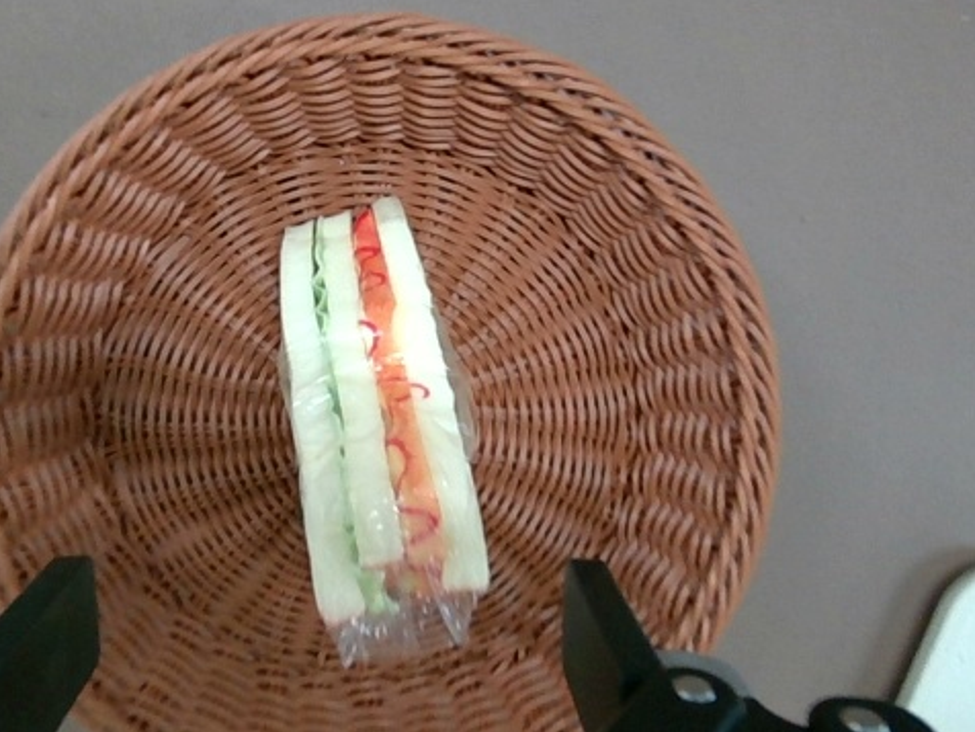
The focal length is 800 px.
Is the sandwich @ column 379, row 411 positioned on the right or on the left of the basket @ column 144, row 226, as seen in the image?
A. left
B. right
B
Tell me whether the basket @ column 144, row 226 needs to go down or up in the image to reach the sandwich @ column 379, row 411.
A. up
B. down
B
